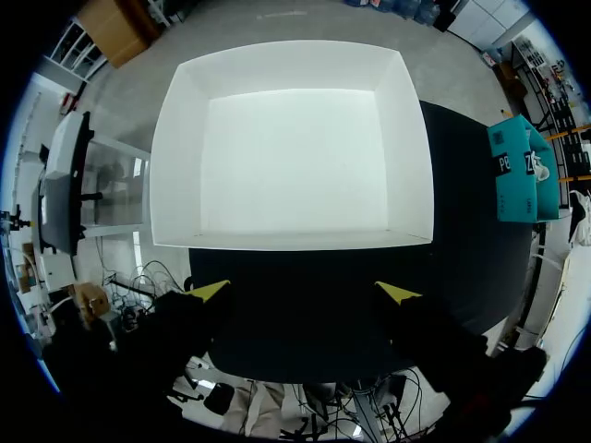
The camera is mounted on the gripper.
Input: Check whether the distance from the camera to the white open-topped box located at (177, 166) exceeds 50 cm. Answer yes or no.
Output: no
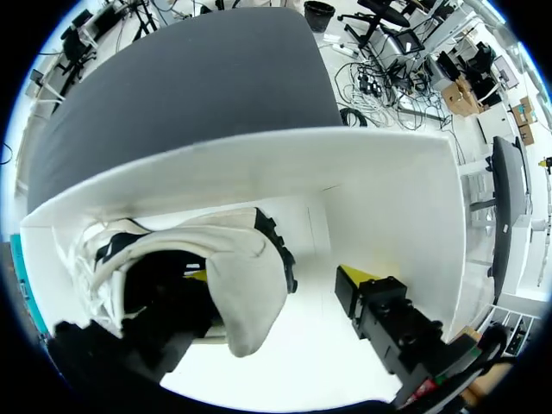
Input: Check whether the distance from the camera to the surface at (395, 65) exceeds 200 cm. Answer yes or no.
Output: no
